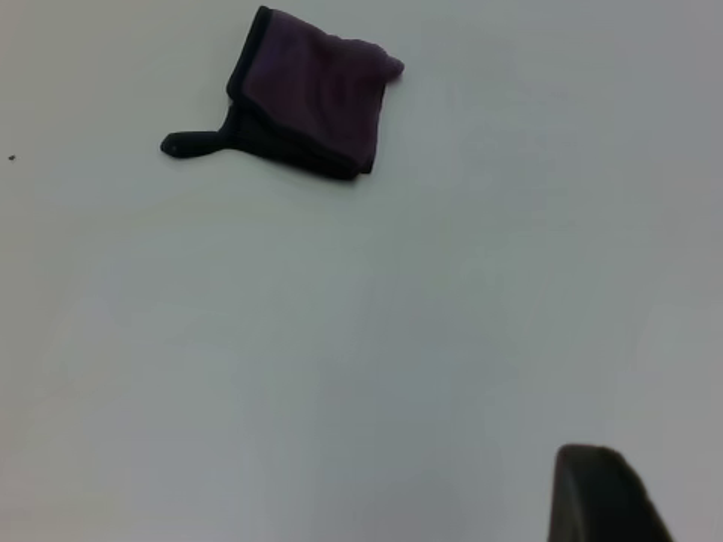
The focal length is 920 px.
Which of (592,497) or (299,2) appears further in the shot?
(299,2)

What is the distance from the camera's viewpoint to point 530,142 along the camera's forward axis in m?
0.611

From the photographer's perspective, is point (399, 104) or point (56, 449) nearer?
point (56, 449)

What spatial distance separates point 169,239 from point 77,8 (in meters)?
0.206

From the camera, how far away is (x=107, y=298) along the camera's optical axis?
520mm

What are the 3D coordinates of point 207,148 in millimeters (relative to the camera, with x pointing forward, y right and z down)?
(579, -98, -78)

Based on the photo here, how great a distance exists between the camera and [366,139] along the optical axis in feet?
1.893

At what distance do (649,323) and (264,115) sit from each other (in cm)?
26.3

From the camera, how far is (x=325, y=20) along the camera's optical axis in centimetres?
65.3

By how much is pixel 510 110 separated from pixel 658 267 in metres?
0.143

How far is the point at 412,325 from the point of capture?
20.89 inches

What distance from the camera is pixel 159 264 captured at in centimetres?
53.4

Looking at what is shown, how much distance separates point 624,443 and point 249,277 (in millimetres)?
227

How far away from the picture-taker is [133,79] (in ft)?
1.990

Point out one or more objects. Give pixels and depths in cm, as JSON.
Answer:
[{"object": "purple rag", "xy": [305, 112], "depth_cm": 57.8}]

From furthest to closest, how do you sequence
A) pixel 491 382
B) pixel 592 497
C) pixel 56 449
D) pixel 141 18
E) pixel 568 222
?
pixel 141 18, pixel 568 222, pixel 491 382, pixel 56 449, pixel 592 497

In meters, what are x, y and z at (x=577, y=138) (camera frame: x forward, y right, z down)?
(0.618, 0.143, -0.088)

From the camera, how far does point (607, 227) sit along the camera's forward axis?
1.907 ft
